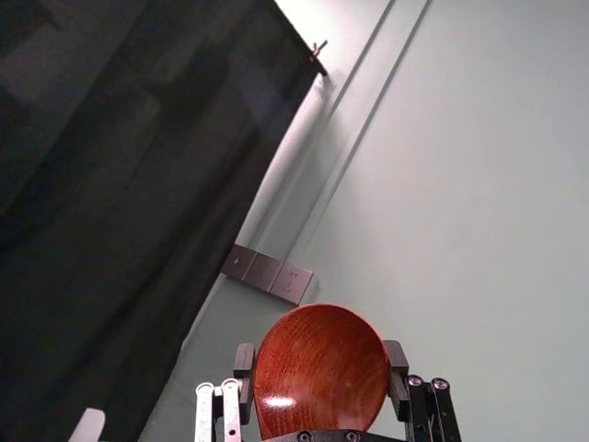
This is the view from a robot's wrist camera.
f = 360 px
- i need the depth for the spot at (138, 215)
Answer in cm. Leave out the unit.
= 84.7
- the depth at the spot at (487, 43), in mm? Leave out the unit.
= 960
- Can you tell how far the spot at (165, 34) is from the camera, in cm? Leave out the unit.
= 79.4
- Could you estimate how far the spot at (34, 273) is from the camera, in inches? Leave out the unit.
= 29.0
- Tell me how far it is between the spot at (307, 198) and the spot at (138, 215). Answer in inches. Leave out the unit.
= 17.1
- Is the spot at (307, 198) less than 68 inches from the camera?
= yes
